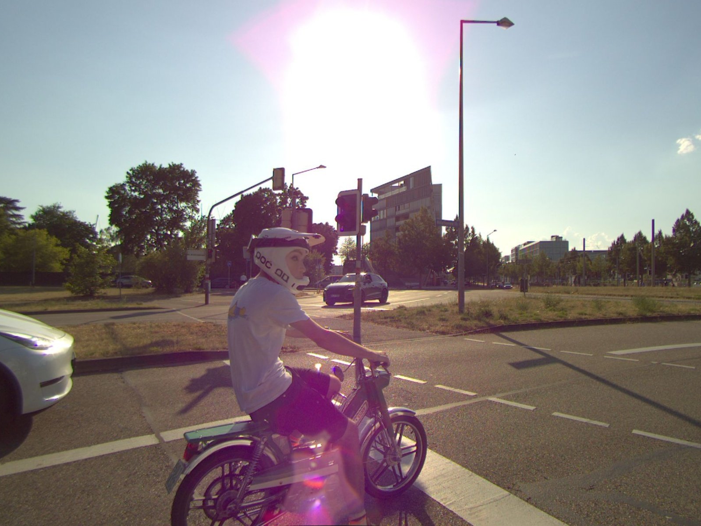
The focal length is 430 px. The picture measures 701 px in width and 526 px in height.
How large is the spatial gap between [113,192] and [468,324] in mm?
73764

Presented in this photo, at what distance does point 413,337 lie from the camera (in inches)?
361

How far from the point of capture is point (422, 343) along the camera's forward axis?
879 cm

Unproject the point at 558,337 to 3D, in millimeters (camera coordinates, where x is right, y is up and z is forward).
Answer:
(4468, -1552, 9445)

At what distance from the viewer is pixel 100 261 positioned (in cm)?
2626

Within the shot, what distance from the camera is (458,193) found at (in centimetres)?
1437

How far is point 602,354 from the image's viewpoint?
7689 mm

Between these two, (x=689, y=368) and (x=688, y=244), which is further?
(x=688, y=244)

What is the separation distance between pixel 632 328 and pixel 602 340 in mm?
2647

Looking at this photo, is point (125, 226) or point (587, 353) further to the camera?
point (125, 226)

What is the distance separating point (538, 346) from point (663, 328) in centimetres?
533

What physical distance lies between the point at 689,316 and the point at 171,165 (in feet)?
233

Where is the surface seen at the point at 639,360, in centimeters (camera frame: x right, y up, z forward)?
(482, -158, 737)

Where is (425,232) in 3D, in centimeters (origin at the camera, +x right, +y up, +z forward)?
(1290, 521, 7572)

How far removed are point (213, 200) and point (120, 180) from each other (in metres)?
53.5

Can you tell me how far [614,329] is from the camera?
1097 cm

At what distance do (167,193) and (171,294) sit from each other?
4387 centimetres

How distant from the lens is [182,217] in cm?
7154

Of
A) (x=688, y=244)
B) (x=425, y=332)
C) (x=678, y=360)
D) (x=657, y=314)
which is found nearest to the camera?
(x=678, y=360)

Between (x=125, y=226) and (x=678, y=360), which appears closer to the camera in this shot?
(x=678, y=360)

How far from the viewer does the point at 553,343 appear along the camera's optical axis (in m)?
8.76

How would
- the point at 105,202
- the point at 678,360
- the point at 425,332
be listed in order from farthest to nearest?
the point at 105,202 → the point at 425,332 → the point at 678,360

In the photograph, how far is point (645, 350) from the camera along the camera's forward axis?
8163 mm
